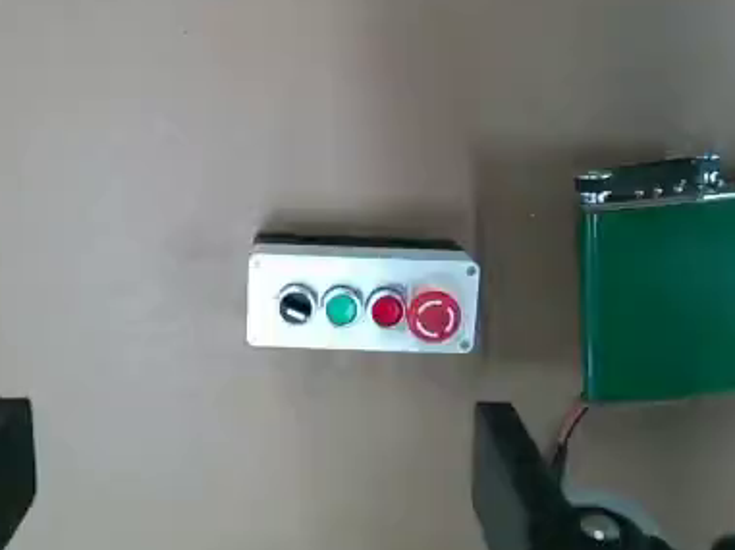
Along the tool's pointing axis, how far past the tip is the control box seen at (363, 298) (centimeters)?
Roughly 38.6 cm
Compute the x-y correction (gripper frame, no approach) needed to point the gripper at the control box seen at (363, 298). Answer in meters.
0.049 m to the right and 0.092 m down
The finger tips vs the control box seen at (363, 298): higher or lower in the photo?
Lower
